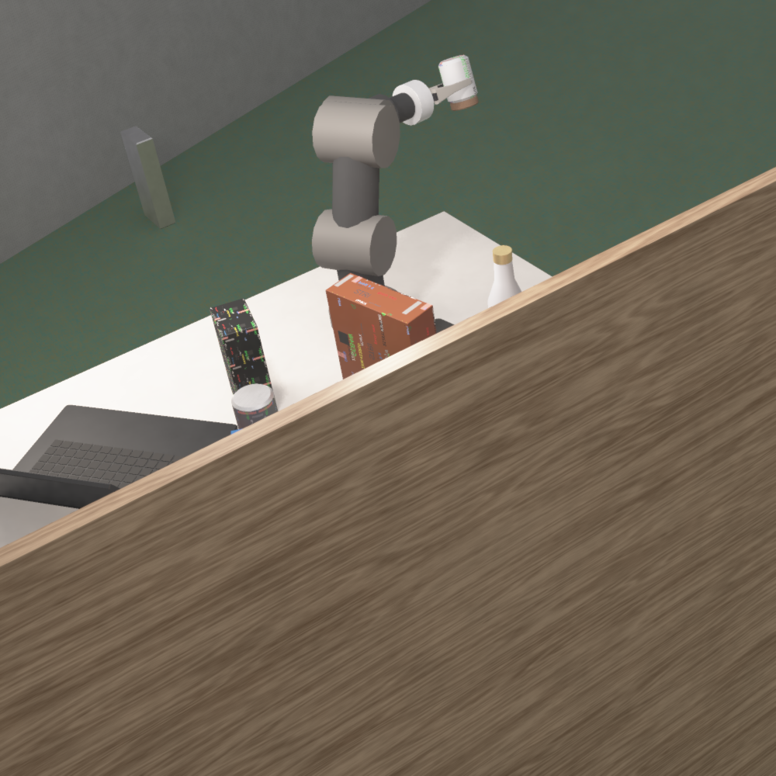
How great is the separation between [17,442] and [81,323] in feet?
6.689

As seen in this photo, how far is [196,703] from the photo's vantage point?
1.064 meters

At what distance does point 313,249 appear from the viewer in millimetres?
2015

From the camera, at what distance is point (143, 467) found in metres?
1.859

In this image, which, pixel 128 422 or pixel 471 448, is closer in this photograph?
pixel 471 448

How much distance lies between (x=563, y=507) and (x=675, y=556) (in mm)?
246

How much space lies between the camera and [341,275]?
2.042 meters

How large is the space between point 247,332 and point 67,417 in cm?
38.3

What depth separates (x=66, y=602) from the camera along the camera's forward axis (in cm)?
92.8

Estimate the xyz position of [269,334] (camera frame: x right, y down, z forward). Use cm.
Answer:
(-21.6, -9.7, 213.3)

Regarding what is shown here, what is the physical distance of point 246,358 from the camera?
1.869 metres

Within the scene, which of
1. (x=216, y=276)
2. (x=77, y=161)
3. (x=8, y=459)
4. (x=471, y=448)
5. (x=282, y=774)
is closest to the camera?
(x=471, y=448)

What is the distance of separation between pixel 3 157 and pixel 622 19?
2.887 meters

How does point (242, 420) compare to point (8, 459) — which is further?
point (8, 459)

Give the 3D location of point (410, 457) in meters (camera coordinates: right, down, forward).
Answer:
(0.021, 0.063, 1.069)

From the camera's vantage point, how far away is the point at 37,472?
188.4 centimetres

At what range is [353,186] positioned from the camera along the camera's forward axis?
1961 mm

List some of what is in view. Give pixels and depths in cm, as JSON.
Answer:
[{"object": "laptop", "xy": [102, 454], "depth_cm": 189.8}, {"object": "box", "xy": [240, 344], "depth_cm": 185.1}]
